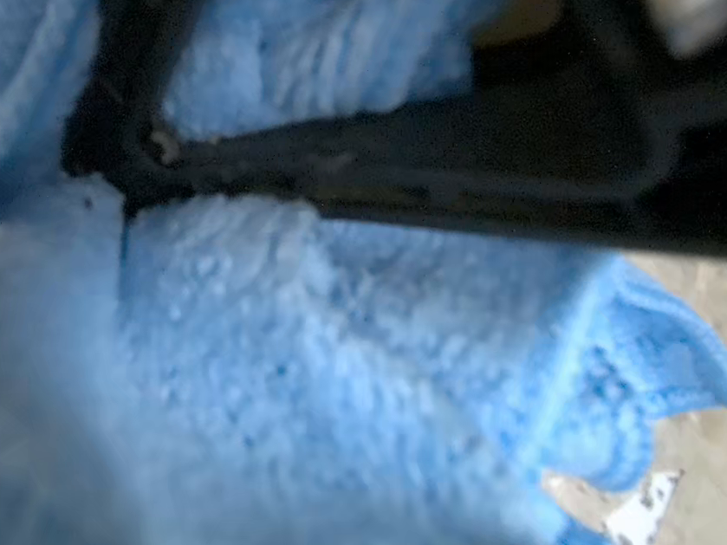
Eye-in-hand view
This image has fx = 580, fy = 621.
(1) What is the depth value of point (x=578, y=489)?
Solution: 12.6 cm.
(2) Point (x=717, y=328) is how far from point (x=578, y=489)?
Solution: 4.5 cm.
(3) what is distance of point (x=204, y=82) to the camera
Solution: 6.1 cm.
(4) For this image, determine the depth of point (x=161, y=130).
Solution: 6.4 cm.
